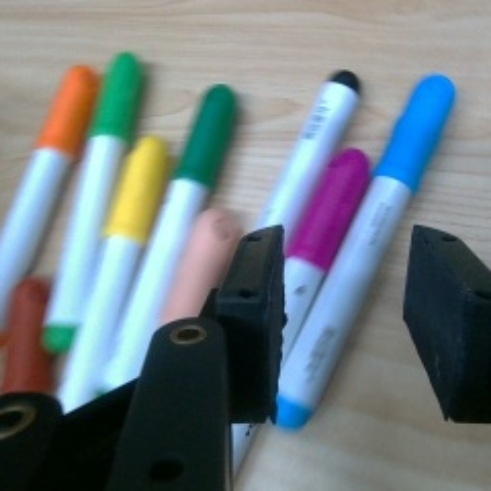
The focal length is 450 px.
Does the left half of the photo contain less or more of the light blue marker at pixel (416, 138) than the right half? Less
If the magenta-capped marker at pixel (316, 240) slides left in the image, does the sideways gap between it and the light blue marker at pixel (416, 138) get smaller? No
